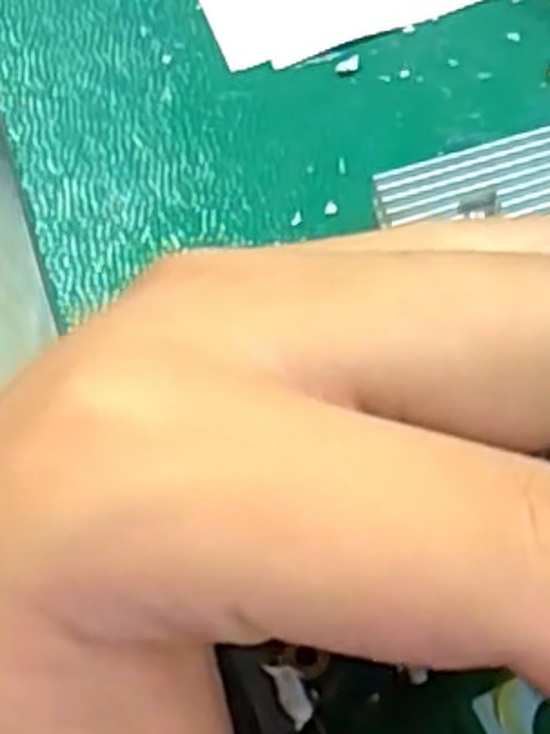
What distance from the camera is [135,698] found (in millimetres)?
107

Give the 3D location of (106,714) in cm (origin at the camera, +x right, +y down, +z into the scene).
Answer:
(-1.6, 3.4, 10.6)

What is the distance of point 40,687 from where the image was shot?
10.3 centimetres

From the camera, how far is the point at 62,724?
105 millimetres

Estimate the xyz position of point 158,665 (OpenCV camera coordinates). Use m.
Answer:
(-0.011, 0.030, 0.107)

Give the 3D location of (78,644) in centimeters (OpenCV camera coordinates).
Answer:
(-1.8, 2.6, 10.0)

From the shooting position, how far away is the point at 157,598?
0.095 m

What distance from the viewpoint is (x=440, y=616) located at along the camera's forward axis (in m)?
0.087

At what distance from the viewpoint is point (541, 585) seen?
0.085 m

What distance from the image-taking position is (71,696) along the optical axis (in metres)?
0.104

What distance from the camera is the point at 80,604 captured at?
9.7cm

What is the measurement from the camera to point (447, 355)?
0.103 meters
